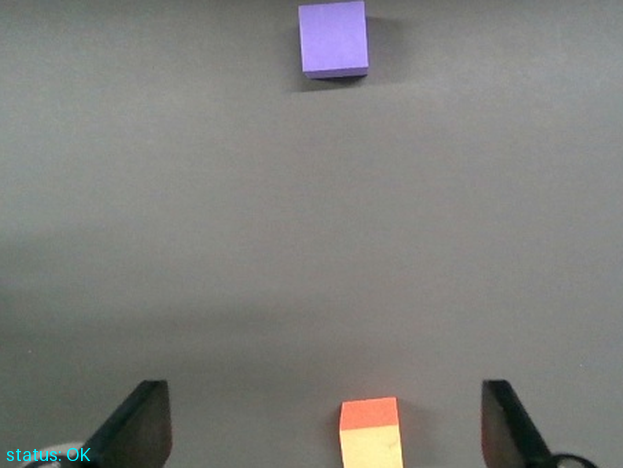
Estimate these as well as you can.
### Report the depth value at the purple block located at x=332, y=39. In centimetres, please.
The camera sees the purple block located at x=332, y=39 at a depth of 48.7 cm.

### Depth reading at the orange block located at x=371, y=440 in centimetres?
The range from the camera to the orange block located at x=371, y=440 is 54.4 cm.

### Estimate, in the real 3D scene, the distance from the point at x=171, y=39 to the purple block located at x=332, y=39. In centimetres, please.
The point at x=171, y=39 and the purple block located at x=332, y=39 sit about 18.2 cm from each other.

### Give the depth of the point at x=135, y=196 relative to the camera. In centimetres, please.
Looking through the camera, the point at x=135, y=196 is about 59.0 cm away.

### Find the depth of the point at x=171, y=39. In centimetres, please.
The estimated depth of the point at x=171, y=39 from the camera is 55.9 cm.

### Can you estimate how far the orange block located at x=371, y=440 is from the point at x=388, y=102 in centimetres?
Going straight from the point at x=388, y=102 to the orange block located at x=371, y=440 covers 34.6 cm.

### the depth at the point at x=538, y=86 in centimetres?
Relative to the camera, the point at x=538, y=86 sits at a depth of 52.6 cm.

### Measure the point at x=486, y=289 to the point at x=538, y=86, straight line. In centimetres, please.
A straight line from the point at x=486, y=289 to the point at x=538, y=86 would be 22.1 cm long.

